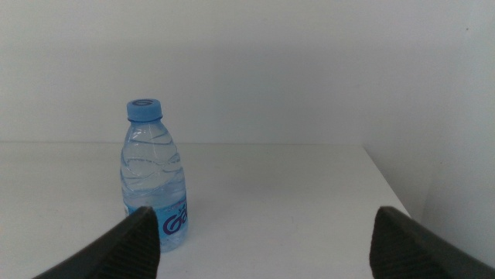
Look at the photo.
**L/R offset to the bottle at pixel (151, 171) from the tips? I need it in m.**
Left by 0.100m

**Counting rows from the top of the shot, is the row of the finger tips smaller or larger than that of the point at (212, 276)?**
Smaller

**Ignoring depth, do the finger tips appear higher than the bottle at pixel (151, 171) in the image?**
No

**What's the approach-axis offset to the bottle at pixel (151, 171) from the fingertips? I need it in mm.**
Approximately 210mm

